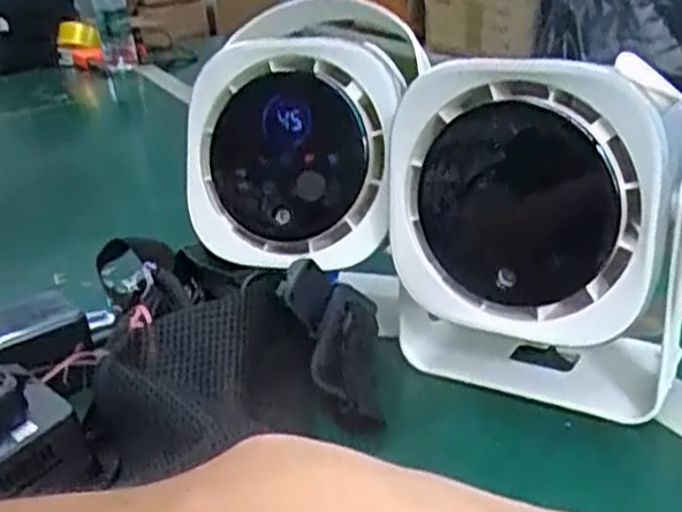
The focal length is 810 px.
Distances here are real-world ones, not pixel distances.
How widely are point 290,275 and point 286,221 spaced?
0.052 m

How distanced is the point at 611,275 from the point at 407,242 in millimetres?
112

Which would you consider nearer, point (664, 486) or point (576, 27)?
point (664, 486)

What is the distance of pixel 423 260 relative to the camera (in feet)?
1.513

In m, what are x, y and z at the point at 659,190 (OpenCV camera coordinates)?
(0.146, -0.030, 0.377)

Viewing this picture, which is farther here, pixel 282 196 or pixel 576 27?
pixel 576 27

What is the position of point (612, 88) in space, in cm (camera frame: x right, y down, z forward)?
(12.4, -7.7, 37.5)

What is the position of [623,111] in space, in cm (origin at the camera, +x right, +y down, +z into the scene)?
(13.0, -6.7, 37.7)

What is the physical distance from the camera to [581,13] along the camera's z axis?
1161mm

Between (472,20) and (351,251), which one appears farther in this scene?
(472,20)

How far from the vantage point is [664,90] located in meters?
0.388

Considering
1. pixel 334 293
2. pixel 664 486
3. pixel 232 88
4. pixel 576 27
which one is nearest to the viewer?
pixel 664 486

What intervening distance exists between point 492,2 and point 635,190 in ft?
3.473

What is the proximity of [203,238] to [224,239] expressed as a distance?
0.052 feet

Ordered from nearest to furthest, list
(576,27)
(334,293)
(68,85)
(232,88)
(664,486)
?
(664,486) < (334,293) < (232,88) < (576,27) < (68,85)

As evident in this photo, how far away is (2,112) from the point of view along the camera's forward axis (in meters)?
1.209

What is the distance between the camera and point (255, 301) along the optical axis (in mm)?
471

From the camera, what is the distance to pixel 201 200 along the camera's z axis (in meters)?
0.550

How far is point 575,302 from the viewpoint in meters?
0.417

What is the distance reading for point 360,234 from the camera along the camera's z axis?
50.4 cm

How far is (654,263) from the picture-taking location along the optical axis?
39.6 cm

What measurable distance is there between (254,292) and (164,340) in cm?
6.0

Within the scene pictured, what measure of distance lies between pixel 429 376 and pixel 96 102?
1115 millimetres
